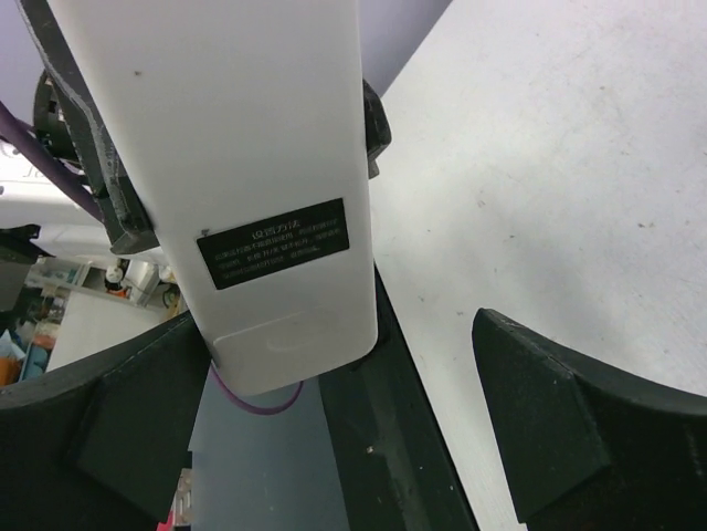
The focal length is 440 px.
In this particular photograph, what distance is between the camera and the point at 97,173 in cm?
16.7

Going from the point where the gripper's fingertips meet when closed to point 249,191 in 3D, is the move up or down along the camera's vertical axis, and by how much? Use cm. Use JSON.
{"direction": "up", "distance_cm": 3.5}

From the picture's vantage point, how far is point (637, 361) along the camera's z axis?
0.264m

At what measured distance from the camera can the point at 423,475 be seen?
0.361 metres

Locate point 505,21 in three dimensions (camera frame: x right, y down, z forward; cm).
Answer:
(16.6, -26.0, 46.3)

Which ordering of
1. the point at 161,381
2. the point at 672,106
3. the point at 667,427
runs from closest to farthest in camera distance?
1. the point at 667,427
2. the point at 161,381
3. the point at 672,106

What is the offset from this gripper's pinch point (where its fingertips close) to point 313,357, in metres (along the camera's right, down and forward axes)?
(-0.009, 0.010, -0.016)

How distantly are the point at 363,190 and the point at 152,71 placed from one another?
0.052 metres

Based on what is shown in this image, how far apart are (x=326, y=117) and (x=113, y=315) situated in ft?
10.742

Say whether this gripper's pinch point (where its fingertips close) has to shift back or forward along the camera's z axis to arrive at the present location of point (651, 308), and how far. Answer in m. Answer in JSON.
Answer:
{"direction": "forward", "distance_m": 0.118}

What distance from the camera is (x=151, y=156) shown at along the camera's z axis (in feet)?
0.287

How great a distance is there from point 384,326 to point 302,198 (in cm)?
36.8

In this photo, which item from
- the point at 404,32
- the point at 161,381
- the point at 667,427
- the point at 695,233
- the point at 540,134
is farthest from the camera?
the point at 404,32

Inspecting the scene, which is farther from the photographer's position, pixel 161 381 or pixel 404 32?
pixel 404 32

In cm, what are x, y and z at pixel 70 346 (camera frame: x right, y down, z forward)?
(-179.5, 52.8, 275.0)

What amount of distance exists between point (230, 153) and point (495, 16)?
498 millimetres

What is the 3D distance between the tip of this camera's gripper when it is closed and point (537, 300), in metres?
0.232

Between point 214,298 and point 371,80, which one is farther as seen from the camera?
point 371,80

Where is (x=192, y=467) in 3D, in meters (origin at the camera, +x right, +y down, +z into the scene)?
(-0.275, 0.352, 0.749)

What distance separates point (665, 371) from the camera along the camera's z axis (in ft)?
0.824

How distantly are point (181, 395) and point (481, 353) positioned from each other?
0.305 ft

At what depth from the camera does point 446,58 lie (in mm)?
529

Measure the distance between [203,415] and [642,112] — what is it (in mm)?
771

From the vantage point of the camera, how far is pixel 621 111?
325mm

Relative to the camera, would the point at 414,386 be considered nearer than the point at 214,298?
No

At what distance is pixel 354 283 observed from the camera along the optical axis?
12.3 centimetres

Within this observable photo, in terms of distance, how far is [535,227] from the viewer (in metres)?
0.353
